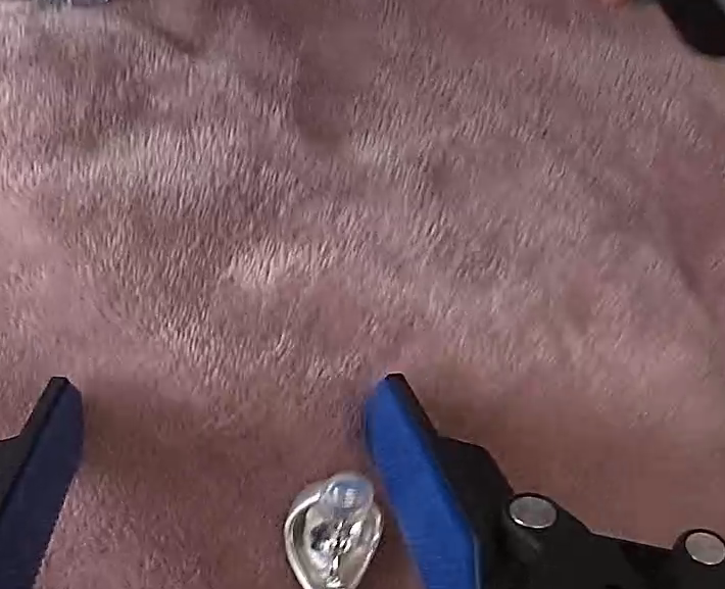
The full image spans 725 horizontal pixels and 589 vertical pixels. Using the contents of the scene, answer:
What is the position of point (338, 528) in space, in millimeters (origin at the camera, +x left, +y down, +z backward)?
(3, 44, -114)

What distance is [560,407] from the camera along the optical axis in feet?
0.446

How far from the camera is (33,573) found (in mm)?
77

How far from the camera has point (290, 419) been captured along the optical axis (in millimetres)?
122

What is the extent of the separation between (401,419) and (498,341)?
42mm

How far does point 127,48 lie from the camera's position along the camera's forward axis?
0.473ft

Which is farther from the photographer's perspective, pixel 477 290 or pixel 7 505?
pixel 477 290

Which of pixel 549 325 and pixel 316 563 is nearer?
pixel 316 563

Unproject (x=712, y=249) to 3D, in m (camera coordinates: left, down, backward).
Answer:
(-0.103, -0.010, -0.162)

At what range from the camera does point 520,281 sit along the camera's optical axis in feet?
0.479

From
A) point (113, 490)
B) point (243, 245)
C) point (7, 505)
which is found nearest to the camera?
point (7, 505)

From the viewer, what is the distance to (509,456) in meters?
0.129

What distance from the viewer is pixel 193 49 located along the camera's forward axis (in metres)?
0.149

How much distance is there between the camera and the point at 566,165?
0.160 meters

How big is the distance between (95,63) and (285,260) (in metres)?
0.071

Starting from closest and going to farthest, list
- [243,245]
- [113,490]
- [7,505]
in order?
1. [7,505]
2. [113,490]
3. [243,245]

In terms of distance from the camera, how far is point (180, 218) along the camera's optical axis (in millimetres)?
132

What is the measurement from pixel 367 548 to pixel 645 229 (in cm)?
10.9

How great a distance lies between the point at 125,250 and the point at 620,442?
120 millimetres

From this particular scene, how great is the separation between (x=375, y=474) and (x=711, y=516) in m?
0.091

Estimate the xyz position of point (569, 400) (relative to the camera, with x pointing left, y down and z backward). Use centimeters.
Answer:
(-4.8, 2.4, -13.7)

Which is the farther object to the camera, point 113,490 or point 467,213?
point 467,213

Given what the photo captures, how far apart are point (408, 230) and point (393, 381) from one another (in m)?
0.042
